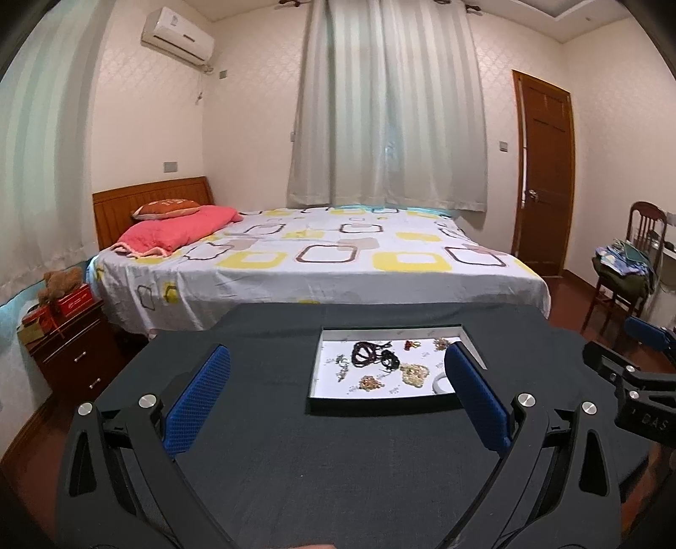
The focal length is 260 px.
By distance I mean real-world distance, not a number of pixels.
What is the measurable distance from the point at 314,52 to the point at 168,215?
5.730 ft

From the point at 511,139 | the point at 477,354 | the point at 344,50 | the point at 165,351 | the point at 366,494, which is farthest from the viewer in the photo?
the point at 511,139

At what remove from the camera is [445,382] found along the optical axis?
427mm

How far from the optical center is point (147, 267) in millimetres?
869

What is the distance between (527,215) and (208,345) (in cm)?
258.6

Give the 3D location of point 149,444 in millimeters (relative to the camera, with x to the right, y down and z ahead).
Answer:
(-52, 47, 45)

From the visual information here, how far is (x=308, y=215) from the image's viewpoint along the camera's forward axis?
71.20 inches

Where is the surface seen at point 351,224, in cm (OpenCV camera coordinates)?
(7.5, -27.6, 147.5)

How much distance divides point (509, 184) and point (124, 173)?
3044mm

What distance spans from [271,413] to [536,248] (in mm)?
2686

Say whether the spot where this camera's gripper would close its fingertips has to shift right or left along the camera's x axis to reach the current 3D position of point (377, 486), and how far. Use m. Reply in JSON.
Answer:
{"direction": "right", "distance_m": 0.050}

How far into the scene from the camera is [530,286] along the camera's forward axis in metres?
0.71

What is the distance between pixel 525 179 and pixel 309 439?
2.56 metres

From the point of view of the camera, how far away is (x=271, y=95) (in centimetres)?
184.4

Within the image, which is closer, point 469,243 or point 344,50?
point 469,243

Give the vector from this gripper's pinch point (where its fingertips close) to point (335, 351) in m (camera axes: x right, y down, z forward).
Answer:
(-0.006, 0.132, 0.403)

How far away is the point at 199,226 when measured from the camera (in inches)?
52.85

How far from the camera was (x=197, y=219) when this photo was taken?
1388mm

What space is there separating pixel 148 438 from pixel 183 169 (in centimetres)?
237.1

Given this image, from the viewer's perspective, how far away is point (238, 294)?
32.17 inches

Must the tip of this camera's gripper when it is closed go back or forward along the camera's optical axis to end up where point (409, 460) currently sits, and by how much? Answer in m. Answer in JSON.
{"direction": "forward", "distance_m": 0.157}

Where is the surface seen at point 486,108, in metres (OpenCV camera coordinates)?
(1.293, -1.434, 1.664)

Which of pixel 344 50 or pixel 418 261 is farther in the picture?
pixel 344 50

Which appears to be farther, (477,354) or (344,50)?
(344,50)

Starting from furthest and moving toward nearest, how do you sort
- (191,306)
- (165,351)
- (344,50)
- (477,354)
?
(344,50) → (191,306) → (165,351) → (477,354)

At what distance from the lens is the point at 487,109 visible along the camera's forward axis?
1666mm

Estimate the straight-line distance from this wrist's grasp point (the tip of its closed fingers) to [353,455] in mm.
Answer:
285
